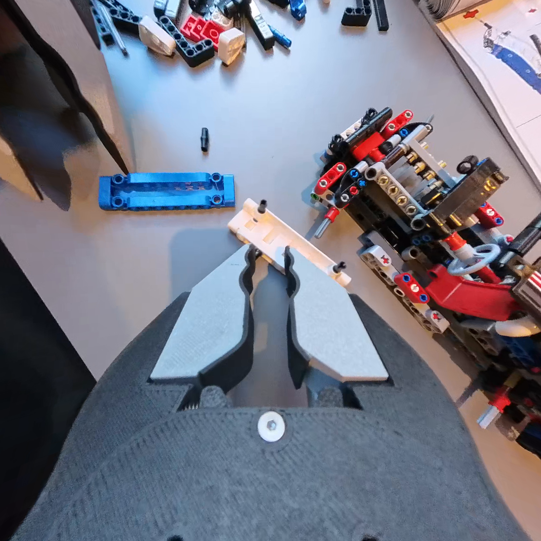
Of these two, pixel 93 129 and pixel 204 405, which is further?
pixel 93 129

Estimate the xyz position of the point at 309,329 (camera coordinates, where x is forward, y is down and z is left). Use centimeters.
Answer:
(7.8, 2.0, -1.4)

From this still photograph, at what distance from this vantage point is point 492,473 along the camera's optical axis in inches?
6.00

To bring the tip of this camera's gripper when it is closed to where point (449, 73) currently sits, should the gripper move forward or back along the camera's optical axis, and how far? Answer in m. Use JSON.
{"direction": "forward", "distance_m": 0.041}

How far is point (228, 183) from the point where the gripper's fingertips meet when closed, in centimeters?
5.5

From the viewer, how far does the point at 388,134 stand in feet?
0.502

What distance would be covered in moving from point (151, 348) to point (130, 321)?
0.310 feet

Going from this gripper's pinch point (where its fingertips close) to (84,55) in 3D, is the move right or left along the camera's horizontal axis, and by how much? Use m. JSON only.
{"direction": "left", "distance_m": 0.101}

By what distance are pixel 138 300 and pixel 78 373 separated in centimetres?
6.0

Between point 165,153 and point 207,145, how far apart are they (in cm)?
3.1

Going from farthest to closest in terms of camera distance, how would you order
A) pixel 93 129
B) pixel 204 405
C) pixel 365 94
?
pixel 365 94 → pixel 93 129 → pixel 204 405

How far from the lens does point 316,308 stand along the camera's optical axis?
0.087 meters

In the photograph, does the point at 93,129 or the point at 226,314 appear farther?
the point at 93,129

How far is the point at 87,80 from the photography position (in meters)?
0.126

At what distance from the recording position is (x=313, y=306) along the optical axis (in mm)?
88

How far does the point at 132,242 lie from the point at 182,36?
15.9cm

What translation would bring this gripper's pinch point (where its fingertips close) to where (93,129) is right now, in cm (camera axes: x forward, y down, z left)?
(1.0, -8.7, 12.7)

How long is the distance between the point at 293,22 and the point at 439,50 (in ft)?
0.422

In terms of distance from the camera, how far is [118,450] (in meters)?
0.046

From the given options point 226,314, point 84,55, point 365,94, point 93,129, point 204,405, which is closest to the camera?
point 204,405

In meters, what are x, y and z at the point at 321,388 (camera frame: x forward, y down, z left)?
(0.069, 0.036, -0.016)

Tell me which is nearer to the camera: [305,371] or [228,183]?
[305,371]

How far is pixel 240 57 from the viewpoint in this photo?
180mm

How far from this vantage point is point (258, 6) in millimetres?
188

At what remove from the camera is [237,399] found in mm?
147

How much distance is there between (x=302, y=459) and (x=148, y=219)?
163mm

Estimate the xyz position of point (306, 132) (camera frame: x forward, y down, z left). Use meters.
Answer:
(0.177, -0.108, -0.028)
